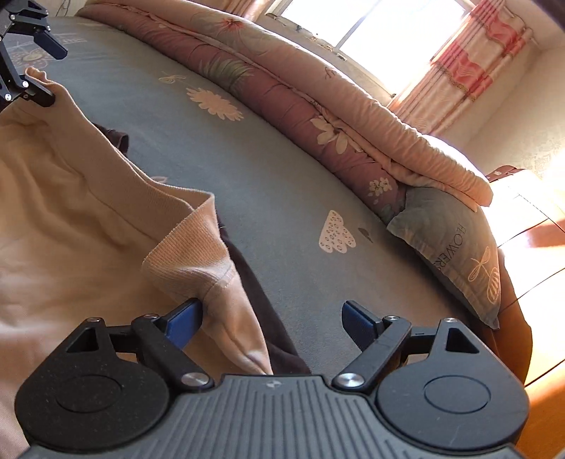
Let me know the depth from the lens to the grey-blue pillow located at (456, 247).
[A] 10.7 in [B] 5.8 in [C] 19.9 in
C
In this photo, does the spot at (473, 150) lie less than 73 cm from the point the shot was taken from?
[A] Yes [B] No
B
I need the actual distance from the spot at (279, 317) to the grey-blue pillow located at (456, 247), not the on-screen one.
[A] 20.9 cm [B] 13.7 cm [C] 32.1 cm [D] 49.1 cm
D
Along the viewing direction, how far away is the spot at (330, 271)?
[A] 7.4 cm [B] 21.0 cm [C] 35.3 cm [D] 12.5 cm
C
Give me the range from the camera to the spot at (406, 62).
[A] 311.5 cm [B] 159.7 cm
B
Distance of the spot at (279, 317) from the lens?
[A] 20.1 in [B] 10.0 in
B
